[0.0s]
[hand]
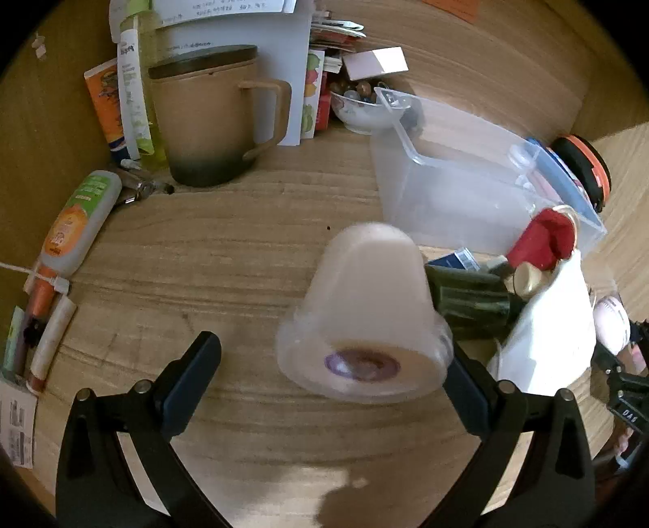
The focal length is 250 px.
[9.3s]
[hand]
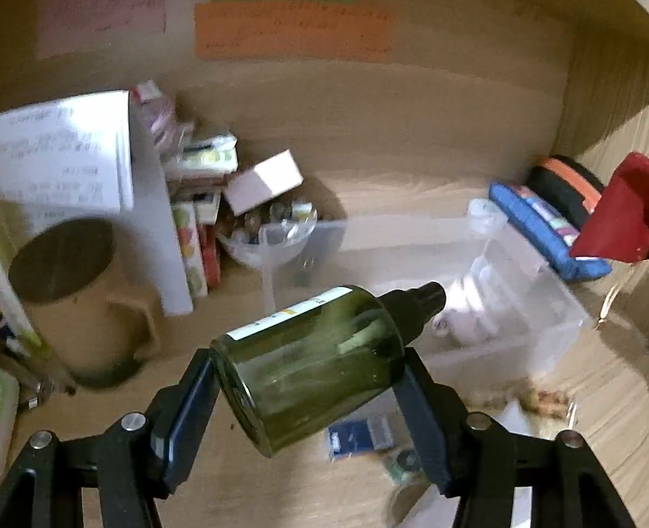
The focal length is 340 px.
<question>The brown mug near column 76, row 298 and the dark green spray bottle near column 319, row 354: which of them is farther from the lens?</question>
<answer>brown mug</answer>
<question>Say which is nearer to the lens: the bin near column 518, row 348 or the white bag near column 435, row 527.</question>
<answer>white bag</answer>
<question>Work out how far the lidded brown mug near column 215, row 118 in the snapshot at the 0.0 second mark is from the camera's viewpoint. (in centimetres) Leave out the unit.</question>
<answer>14.4</answer>
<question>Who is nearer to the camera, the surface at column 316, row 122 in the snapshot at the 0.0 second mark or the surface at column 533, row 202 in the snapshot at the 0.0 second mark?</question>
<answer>surface at column 533, row 202 in the snapshot at the 0.0 second mark</answer>
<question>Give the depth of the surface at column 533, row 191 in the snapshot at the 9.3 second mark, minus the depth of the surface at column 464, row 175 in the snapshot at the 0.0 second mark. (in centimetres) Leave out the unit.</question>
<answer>31.4</answer>
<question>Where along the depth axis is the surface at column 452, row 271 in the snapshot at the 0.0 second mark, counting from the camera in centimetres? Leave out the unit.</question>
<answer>12.3</answer>
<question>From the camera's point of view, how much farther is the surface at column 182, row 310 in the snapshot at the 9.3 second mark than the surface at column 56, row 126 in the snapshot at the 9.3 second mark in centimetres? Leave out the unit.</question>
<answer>16.0</answer>
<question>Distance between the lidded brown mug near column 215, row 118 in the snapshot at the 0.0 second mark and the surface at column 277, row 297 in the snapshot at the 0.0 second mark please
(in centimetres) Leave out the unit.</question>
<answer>13.3</answer>
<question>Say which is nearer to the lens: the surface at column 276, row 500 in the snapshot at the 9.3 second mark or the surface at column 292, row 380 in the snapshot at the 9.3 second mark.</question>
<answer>surface at column 292, row 380 in the snapshot at the 9.3 second mark</answer>
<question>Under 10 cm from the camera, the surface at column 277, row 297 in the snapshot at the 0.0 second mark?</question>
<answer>No</answer>
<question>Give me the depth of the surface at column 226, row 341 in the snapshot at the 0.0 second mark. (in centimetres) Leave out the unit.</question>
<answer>12.3</answer>
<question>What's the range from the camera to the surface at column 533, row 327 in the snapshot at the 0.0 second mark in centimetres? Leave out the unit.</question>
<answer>10.2</answer>
